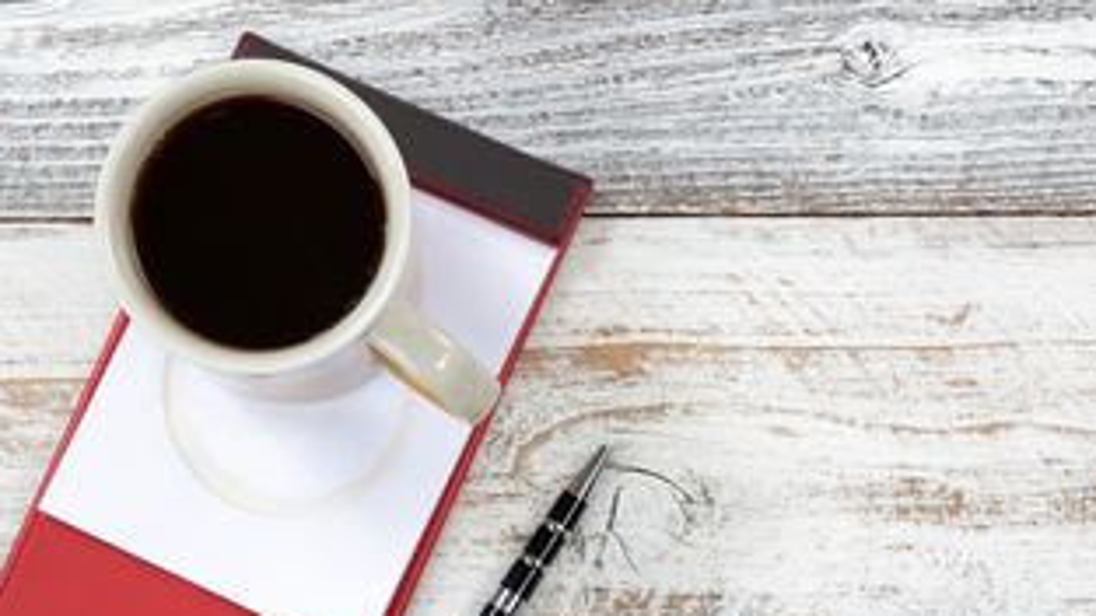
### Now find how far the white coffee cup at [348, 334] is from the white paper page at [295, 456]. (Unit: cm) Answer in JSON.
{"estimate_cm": 8.3}

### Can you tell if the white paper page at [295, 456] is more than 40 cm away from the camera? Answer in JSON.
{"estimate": true}

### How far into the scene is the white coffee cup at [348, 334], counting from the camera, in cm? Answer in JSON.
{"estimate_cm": 67.8}

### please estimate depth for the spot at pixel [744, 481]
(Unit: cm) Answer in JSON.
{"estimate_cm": 76.9}

